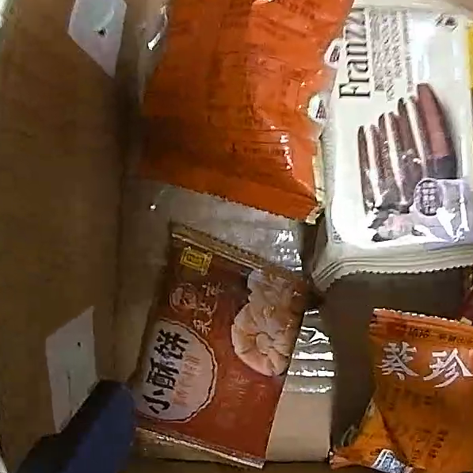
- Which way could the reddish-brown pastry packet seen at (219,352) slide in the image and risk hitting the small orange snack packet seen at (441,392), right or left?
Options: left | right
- right
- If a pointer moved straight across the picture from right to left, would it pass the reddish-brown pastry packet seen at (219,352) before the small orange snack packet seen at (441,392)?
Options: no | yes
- no
